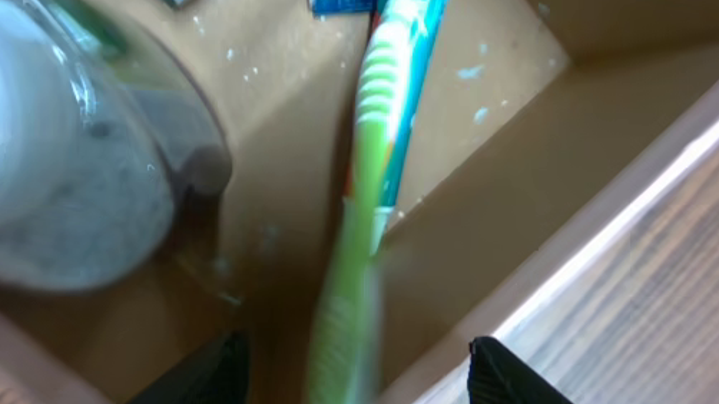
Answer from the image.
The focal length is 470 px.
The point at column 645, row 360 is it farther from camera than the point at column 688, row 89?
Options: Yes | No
Yes
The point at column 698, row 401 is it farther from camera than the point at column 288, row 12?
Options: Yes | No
Yes
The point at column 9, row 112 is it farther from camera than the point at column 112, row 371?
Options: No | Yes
No
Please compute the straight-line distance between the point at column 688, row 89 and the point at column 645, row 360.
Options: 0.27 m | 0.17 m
0.17 m
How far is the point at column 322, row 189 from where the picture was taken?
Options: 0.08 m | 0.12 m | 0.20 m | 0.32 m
0.20 m
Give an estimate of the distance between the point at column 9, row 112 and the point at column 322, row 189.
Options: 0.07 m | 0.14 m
0.14 m
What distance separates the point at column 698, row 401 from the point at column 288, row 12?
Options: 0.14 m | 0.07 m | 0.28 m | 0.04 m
0.28 m
